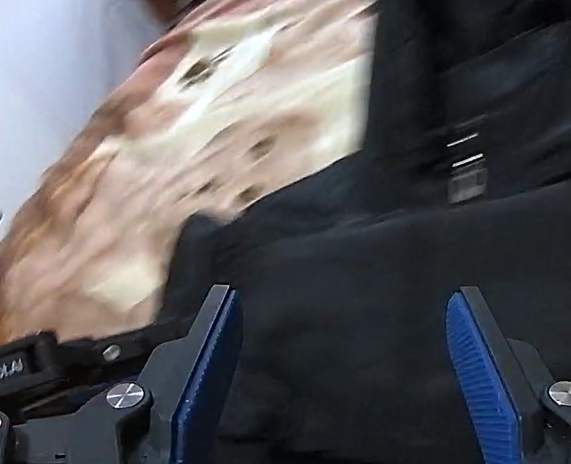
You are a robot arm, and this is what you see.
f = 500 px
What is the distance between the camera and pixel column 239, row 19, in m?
0.941 meters.

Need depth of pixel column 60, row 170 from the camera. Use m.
0.839 meters.

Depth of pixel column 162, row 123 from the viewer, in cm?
80.8 centimeters.

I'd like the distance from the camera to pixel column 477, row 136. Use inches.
11.8 inches.

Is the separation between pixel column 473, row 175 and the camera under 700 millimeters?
Yep.

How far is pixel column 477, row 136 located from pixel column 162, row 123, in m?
0.620 meters.

